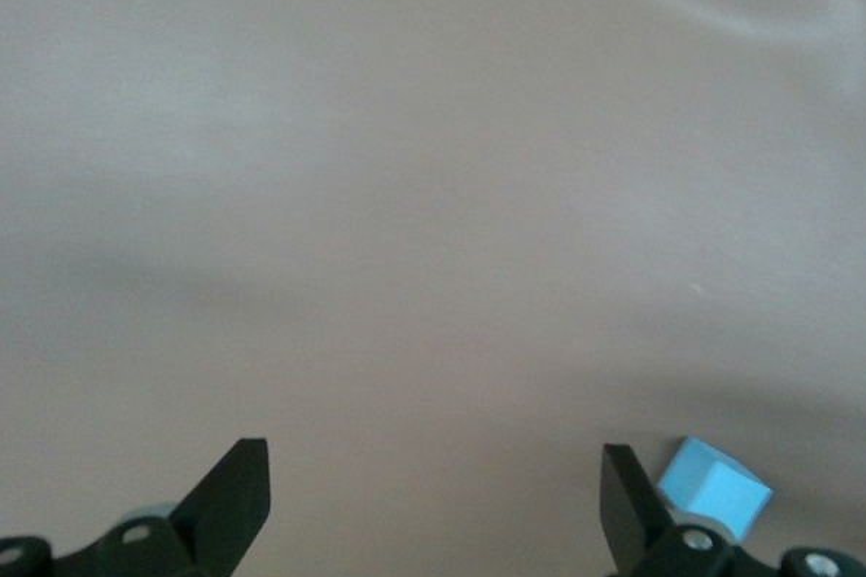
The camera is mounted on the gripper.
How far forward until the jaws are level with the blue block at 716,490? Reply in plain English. Counting only the direction the gripper points, the blue block at 716,490 is ahead of the jaw tips by 0.334 metres.
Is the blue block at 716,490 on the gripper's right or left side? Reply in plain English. Horizontally, the blue block at 716,490 is offset from the gripper to the right.
